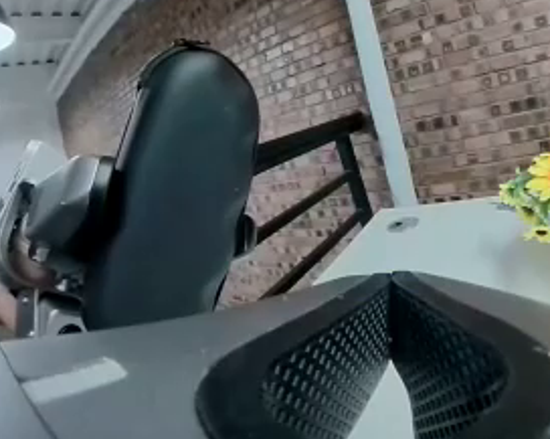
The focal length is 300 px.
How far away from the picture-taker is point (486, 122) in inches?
37.04

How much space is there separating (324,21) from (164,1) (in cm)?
149.5

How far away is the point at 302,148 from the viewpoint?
1.009 m

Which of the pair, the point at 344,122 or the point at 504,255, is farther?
the point at 344,122

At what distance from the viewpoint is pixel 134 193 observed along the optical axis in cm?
14.7

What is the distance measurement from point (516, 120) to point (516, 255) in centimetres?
87.7

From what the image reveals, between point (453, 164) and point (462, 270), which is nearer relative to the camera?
point (462, 270)

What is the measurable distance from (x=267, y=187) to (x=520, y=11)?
1634 millimetres

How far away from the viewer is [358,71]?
121.7 centimetres

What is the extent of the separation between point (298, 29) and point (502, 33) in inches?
38.51

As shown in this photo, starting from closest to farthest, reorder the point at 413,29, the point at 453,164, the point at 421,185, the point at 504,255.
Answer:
the point at 504,255
the point at 413,29
the point at 453,164
the point at 421,185

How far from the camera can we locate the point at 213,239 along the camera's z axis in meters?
0.175

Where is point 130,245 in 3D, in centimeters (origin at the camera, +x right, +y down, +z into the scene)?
(-6.8, 1.4, 15.4)

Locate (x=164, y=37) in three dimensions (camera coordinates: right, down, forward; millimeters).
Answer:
(-918, -1282, 2120)

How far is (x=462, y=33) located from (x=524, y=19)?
0.834 ft

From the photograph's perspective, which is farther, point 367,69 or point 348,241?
point 348,241

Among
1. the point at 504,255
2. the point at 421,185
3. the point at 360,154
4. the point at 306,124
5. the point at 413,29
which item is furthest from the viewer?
the point at 306,124

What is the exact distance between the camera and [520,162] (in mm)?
916

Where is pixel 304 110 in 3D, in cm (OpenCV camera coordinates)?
(13.0, -54.8, 150.7)

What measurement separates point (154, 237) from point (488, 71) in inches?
47.68

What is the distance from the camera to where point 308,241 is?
6.248 ft

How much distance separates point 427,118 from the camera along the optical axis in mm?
1096

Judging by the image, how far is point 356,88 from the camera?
1260 millimetres
